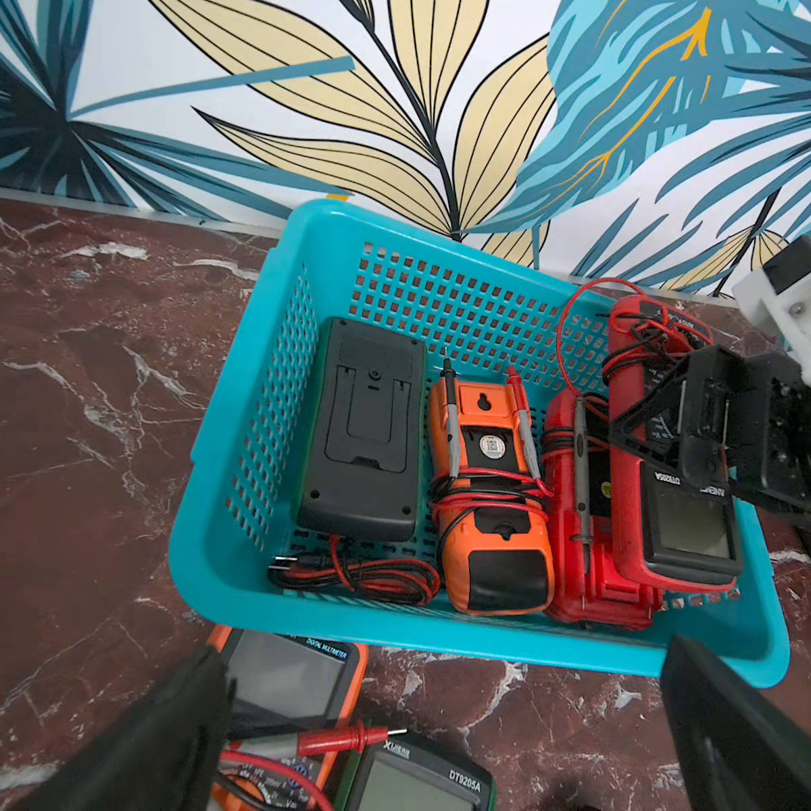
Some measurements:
Between the orange multimeter located at (486, 488) and the orange-black multimeter located at (293, 677), the object the gripper's fingertips would have to travel farther to reach is the orange multimeter.
On the horizontal axis of the image, the gripper is positioned relative to the green multimeter located at (405, 772) on the right.
In image terms, the vertical direction the orange multimeter located at (486, 488) must move to reach the green multimeter located at (405, 772) is down.
